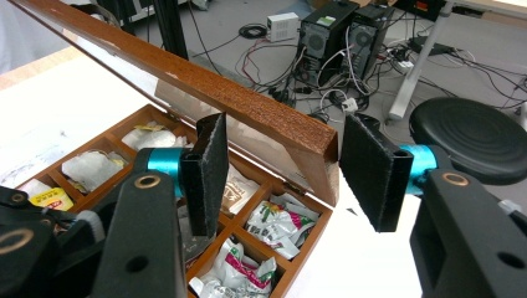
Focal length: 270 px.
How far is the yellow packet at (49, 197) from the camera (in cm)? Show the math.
True size ≈ 3.4 cm
Opposite edges: (35, 195), (71, 201)
Size in pixels = sqrt((71 - 35)^2 + (201 - 195)^2) = 36 px
Depth = focal length * true size / size in pixels = 270 * 3.4 / 36 = 25.5 cm
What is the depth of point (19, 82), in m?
0.454
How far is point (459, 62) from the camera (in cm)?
179.0
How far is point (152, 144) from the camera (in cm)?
29.4
